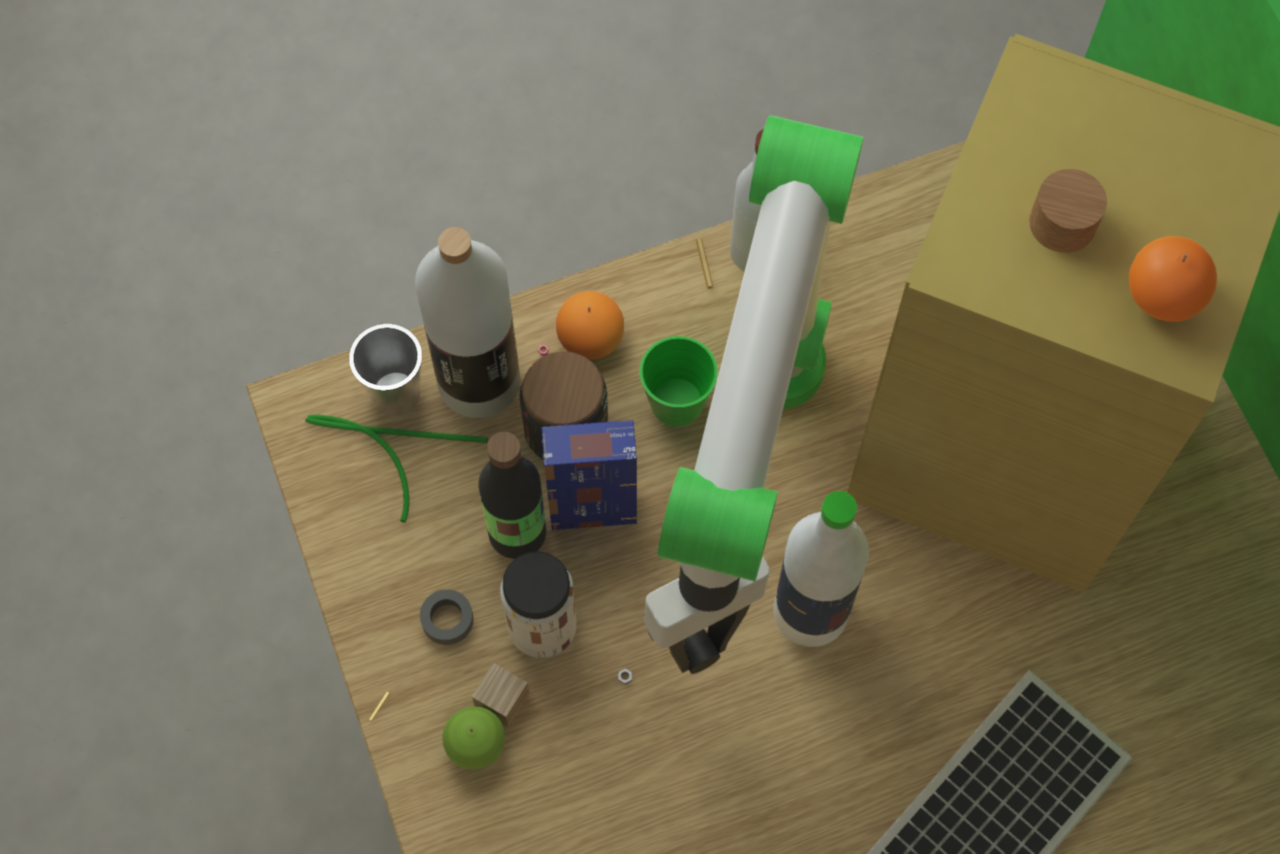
Q: Looking at this photo, would you say the spot at pixel (696, 317) is nearer to the camera than the cylinder near (700, 652)? Answer yes or no.
A: no
Q: Looking at this photo, would you say the spot at pixel (918, 197) is nearer to the camera than the spot at pixel (917, 835)? Answer yes or no.
A: no
Q: Looking at this photo, would you say the spot at pixel (681, 474) is nearer to the camera than the cup near (388, 367)? Answer yes or no.
A: yes
Q: What's the camera's distance to the spot at pixel (804, 382)?
A: 6.7 ft
Q: Camera distance of the spot at pixel (502, 667)?
A: 6.5 ft
Q: Distance from camera to the spot at pixel (629, 493): does it exceed 2.7 ft? Answer yes or no.
A: yes
Q: Length of the straight line joining the cup near (388, 367) and the spot at pixel (681, 474)?
A: 2.1 ft
